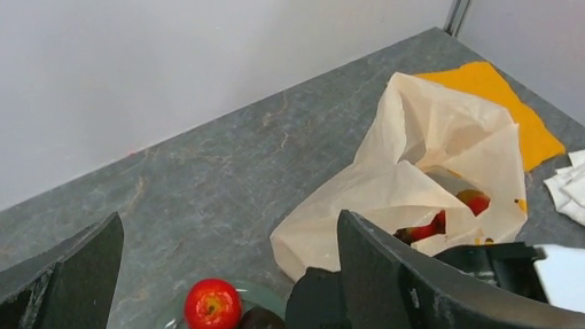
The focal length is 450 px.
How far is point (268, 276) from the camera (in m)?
0.68
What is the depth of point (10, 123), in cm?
67.8
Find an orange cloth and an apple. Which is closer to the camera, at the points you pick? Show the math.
Orange cloth: at (475, 78), depth ~ 89.6 cm
Apple: at (212, 307), depth ~ 57.6 cm
Depths: 57.6 < 89.6
Answer: apple
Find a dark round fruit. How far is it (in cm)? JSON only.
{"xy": [262, 328], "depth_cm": 56.7}
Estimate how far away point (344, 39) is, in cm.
91.5
